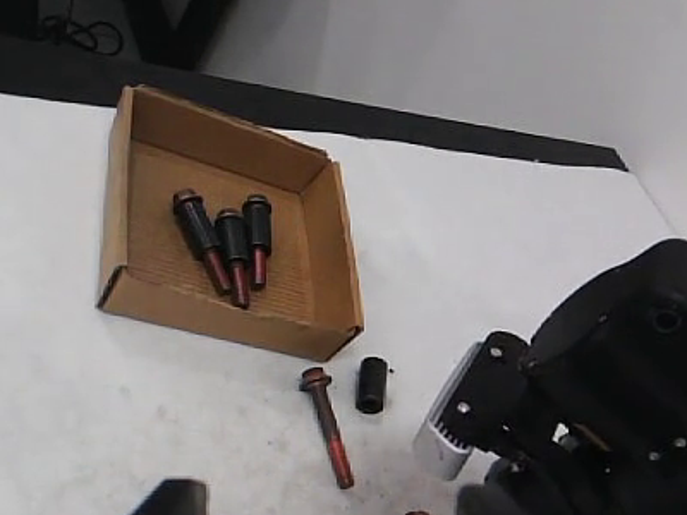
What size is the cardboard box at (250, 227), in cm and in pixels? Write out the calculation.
Physical span: about 15.9 cm
Edges: (107, 195), (352, 251)
Span in the image = sqrt((352 - 107)^2 + (251 - 195)^2) = 251 px
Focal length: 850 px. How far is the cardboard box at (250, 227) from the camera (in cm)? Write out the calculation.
Depth = focal length * physical span / span in the image = 850 * 15.9 / 251 = 53.8 cm
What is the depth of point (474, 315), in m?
0.65
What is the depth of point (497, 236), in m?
0.72
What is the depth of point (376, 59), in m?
1.30
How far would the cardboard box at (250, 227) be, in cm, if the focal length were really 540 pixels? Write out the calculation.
Depth = focal length * physical span / span in the image = 540 * 15.9 / 251 = 34.2 cm
